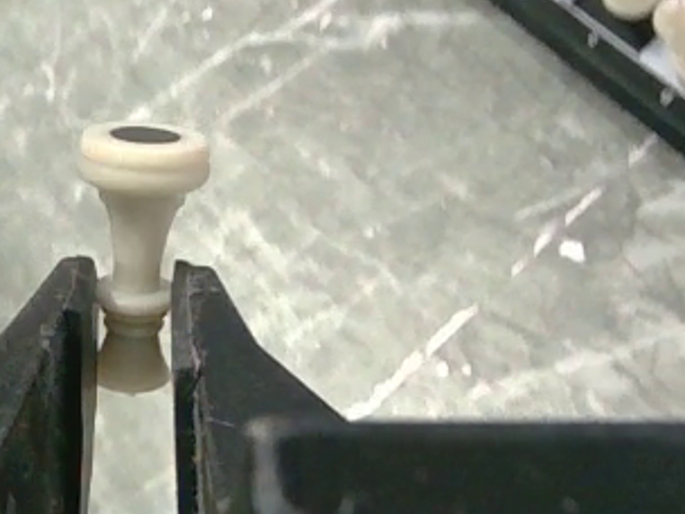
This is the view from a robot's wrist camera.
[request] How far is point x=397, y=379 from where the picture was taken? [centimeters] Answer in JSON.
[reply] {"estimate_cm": 36.6}
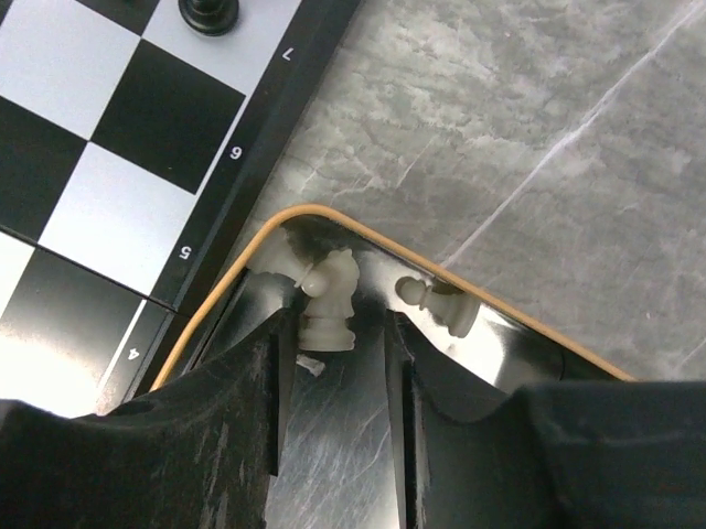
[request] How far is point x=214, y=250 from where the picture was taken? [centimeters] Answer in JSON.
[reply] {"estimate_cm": 13.8}
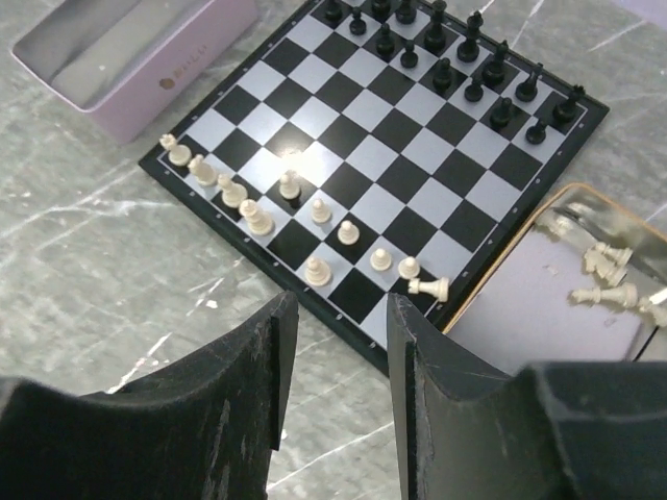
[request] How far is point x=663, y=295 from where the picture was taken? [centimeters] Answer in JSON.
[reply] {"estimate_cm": 31.9}
